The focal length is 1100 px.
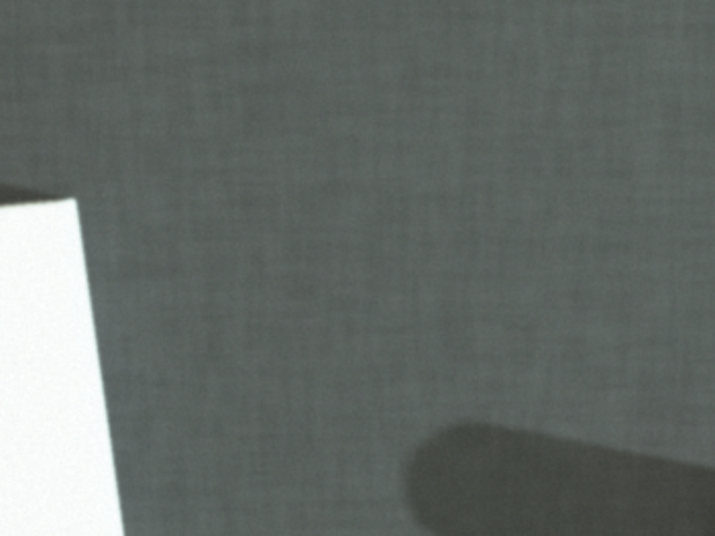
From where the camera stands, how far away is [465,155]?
168 mm

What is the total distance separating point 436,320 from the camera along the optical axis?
0.563ft

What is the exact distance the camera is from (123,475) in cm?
17.4

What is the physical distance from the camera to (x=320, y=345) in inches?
6.77

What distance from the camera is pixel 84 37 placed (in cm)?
16.6

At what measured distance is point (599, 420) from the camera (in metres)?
0.174

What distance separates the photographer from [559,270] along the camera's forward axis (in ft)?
0.559

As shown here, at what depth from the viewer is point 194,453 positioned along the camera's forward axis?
0.174 meters

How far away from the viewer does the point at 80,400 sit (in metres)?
0.163
